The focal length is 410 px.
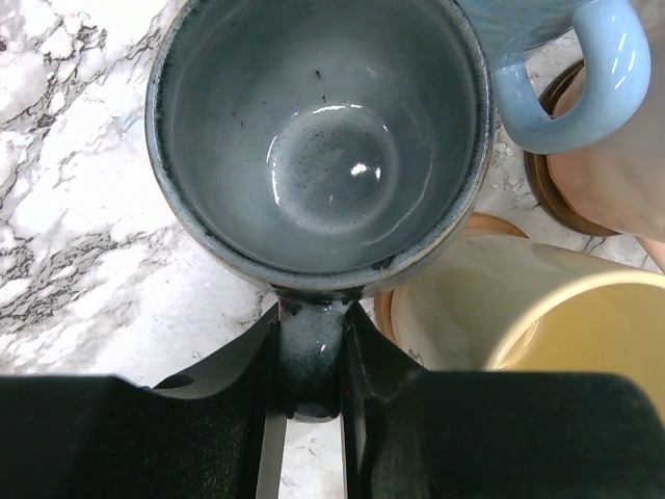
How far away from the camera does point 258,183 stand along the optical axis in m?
0.133

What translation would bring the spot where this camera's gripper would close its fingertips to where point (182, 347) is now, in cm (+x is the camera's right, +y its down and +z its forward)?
(-7.0, 2.8, 5.4)

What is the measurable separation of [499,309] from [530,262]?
0.078 feet

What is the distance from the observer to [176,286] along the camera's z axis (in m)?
0.197

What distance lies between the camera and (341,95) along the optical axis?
0.439 feet

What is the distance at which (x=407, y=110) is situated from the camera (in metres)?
0.128

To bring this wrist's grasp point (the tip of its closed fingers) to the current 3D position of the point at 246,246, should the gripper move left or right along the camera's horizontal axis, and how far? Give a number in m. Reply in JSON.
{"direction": "left", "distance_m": 0.018}

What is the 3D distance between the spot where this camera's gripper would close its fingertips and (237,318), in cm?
6.9

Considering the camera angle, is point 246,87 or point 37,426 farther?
point 246,87

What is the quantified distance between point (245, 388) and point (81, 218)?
0.511 ft

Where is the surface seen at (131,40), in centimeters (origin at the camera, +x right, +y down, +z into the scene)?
(-9.0, -9.4, 17.6)

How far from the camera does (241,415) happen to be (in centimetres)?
7.3

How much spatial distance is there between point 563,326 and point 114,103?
0.226 meters

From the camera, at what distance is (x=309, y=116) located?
13.7 centimetres

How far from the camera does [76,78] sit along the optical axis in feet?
0.580

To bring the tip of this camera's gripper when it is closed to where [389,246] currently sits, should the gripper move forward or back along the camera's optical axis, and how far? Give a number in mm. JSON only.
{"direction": "back", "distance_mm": 27}

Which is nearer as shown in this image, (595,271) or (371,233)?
(595,271)

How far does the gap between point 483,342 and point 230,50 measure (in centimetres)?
10.9

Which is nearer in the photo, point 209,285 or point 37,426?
point 37,426

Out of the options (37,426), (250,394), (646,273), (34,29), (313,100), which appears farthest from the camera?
(34,29)

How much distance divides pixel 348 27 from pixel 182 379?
0.104m

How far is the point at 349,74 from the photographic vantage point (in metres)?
0.129

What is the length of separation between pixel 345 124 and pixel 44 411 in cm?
12.2

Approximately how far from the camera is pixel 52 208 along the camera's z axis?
0.185 meters

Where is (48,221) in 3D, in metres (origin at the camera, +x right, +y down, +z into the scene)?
(-0.133, -0.015, 0.186)

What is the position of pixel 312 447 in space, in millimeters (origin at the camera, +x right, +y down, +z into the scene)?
(-13, 104, 220)

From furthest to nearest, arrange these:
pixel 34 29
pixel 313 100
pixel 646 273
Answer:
pixel 34 29
pixel 313 100
pixel 646 273
